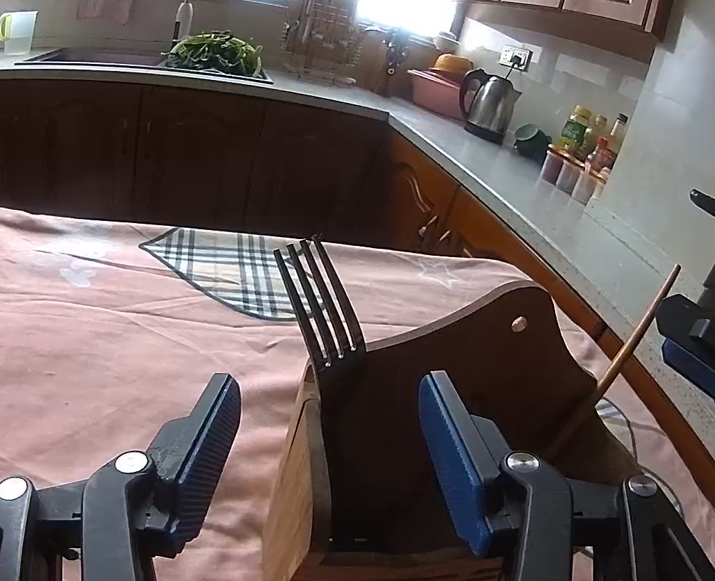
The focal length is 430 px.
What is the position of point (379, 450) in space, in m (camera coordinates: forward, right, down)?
(0.164, 0.009, 0.064)

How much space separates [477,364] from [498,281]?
0.43 m

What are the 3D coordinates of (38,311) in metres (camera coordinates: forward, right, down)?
(0.282, -0.260, 0.020)

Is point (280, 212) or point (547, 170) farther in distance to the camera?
point (280, 212)

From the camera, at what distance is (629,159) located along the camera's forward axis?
2.573ft

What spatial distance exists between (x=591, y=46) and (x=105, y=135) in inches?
59.65

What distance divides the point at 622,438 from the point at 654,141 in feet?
2.27

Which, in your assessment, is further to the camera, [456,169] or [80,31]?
[80,31]

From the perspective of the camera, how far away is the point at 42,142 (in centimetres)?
92.7

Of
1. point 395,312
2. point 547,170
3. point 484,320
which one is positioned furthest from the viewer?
point 547,170

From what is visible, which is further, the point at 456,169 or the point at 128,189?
the point at 128,189

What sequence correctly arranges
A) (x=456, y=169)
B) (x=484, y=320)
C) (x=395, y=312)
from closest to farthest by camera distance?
(x=484, y=320), (x=395, y=312), (x=456, y=169)

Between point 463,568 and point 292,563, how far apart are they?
6.4cm

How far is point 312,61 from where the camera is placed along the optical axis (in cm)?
139.0

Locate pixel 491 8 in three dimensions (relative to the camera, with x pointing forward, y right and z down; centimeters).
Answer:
(138.9, 56.2, -111.3)

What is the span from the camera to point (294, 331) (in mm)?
369

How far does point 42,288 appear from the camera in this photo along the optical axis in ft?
0.99

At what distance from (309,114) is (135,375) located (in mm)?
1030

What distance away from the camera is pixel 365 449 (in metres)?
0.16

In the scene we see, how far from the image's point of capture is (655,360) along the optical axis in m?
0.43

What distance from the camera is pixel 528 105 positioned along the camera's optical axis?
1.39m

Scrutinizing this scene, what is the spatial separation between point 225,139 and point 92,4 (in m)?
0.89

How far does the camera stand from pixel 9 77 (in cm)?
77.8
